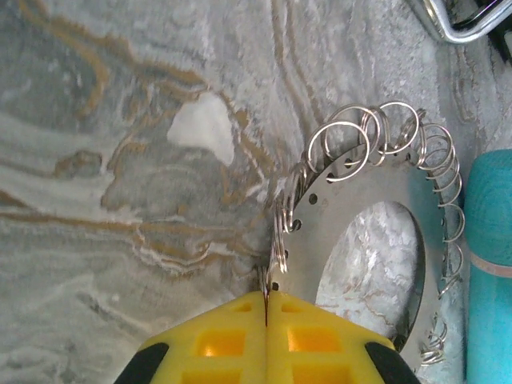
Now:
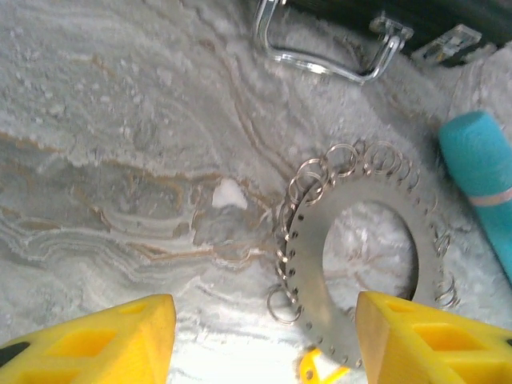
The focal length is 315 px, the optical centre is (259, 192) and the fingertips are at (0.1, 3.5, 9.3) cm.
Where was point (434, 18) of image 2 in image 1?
out of view
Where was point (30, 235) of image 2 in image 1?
out of view
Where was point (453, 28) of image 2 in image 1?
out of view
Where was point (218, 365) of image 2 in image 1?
out of view
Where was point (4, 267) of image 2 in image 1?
out of view
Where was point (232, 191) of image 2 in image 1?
[215, 123]
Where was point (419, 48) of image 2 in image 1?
out of view
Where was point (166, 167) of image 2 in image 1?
[85, 7]
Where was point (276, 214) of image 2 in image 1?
[274, 193]
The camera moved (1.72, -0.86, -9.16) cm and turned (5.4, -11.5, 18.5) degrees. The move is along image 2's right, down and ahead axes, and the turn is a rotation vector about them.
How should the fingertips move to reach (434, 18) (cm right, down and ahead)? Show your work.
Match in image 1: out of view, so can't triangulate
Estimated depth: about 20.8 cm
Right of the camera: about 11.7 cm
Down from the camera: about -11.7 cm
From the fingertips = (right, down, depth) - fingertips = (11.7, -11.7, 20.8) - (0.1, 3.5, 9.3) = (11.6, -15.2, 11.5) cm
Would closing now pinch that exact spot? no
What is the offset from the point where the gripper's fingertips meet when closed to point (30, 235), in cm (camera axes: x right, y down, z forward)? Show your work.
Match in image 1: out of view, so can't triangulate
Estimated depth: about 14.1 cm
Right of the camera: about -10.4 cm
Down from the camera: about 2.0 cm
From the fingertips = (right, down, depth) - fingertips = (-10.4, 2.0, 14.1) - (0.1, 3.5, 9.3) = (-10.5, -1.5, 4.8) cm
Would closing now pinch that exact spot? no
